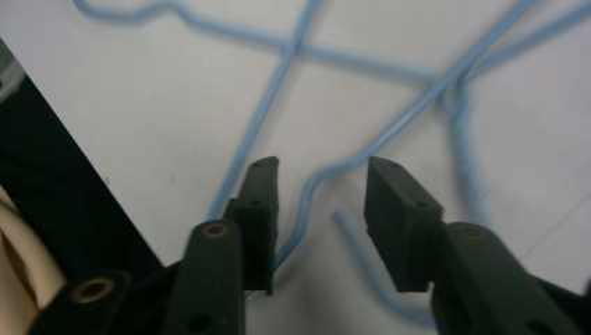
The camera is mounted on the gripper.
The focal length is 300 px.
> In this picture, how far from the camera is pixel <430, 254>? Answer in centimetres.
Estimated at 7.3 centimeters.
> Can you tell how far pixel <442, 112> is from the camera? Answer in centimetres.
Estimated at 13.9 centimeters.
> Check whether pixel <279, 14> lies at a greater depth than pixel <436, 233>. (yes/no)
Yes
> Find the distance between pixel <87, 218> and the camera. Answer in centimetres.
Somewhere near 23.1 centimeters.
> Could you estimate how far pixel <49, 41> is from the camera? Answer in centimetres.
Close to 18.8 centimeters.
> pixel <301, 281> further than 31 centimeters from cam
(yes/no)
No
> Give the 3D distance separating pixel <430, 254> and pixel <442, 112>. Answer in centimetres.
roughly 8.8 centimeters
